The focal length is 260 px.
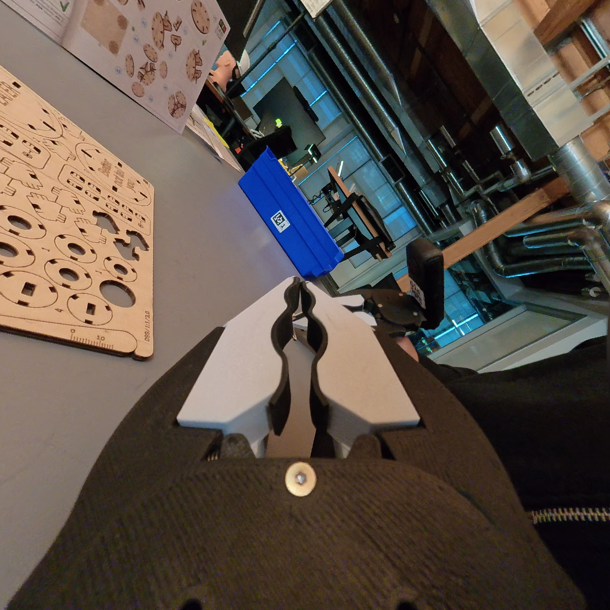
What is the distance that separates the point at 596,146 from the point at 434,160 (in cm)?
220.6

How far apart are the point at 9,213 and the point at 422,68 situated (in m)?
5.28

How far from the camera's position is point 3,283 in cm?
9.5

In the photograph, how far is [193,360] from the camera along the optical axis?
8.2cm

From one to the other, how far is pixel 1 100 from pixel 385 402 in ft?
0.83

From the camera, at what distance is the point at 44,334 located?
0.317 ft

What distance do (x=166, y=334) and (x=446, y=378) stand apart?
15.15 inches

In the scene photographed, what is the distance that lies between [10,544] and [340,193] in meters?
1.99

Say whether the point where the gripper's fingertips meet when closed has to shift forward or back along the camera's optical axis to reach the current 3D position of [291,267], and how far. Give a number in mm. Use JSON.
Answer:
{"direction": "forward", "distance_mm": 401}

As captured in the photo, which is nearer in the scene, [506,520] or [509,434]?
[506,520]

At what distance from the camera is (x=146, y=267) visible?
166 millimetres

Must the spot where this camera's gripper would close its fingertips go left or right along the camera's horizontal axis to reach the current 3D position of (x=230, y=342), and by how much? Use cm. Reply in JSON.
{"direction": "left", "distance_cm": 2.6}

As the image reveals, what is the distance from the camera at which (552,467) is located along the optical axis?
0.17m

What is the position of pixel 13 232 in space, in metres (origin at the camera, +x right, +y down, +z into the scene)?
(-0.124, -0.031, 0.109)

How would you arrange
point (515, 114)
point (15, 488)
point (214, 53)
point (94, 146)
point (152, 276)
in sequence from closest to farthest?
point (15, 488) < point (152, 276) < point (94, 146) < point (214, 53) < point (515, 114)

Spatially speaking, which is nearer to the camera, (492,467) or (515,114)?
(492,467)

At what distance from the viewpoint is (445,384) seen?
0.34 meters

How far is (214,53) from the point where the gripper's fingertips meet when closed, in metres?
0.46

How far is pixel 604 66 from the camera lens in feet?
7.08

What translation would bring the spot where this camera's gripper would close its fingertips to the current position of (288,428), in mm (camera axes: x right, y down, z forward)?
(-13, 111, 48)

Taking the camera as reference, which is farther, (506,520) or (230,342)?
(230,342)

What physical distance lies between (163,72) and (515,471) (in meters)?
0.57

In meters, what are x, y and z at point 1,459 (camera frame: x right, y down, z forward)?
(-0.087, 0.044, 0.073)

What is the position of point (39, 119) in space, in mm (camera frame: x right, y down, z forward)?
(-168, -118, 162)

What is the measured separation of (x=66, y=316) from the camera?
10.7 centimetres

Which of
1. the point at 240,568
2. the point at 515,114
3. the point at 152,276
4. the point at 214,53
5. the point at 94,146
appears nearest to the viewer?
the point at 240,568

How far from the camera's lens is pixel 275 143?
89.41 inches
